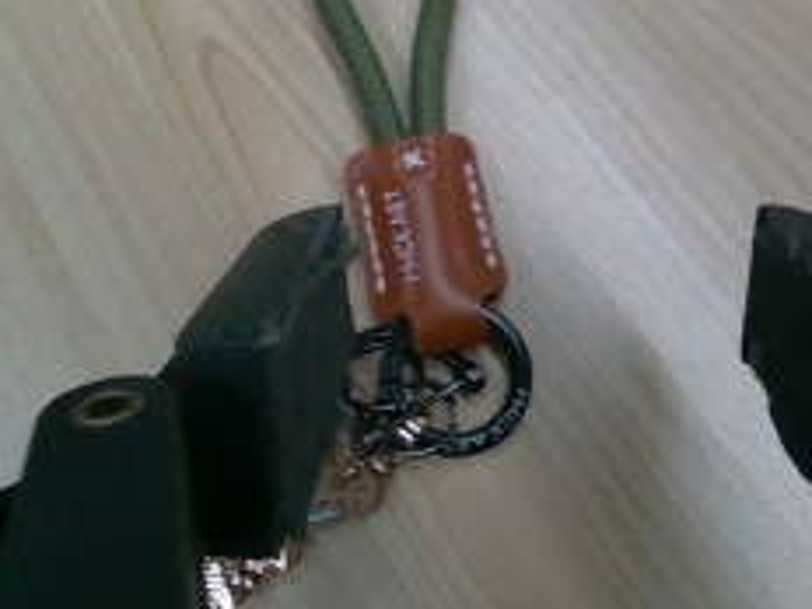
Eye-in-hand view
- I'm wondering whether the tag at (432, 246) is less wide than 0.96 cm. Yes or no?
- no
